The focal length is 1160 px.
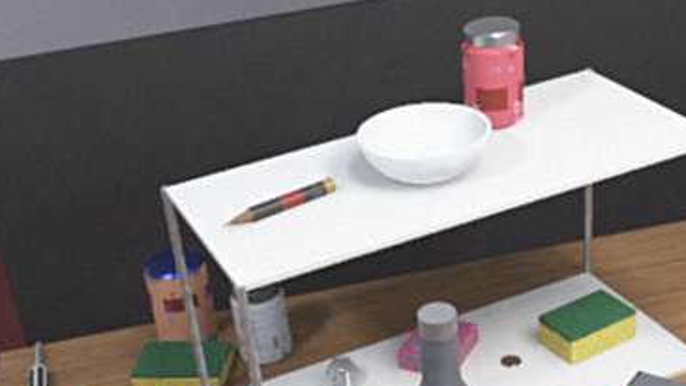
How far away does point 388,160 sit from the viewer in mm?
1111

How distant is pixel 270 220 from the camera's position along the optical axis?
1.115 m

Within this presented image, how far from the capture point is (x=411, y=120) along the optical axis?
47.82 inches

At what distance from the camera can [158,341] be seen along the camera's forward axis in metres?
1.411

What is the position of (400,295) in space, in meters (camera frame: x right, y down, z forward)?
(0.074, 0.132, 1.498)

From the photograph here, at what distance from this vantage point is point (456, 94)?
171.5 centimetres

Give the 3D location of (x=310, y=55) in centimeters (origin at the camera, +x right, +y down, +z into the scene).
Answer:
(-4.6, -19.1, 164.6)

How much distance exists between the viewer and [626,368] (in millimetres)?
1298

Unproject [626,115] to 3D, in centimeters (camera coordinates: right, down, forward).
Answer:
(30.0, -8.2, 124.4)

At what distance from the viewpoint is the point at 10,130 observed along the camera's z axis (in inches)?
63.24

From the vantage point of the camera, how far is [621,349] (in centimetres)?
133.1

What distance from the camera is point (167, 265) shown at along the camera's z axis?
1.406m
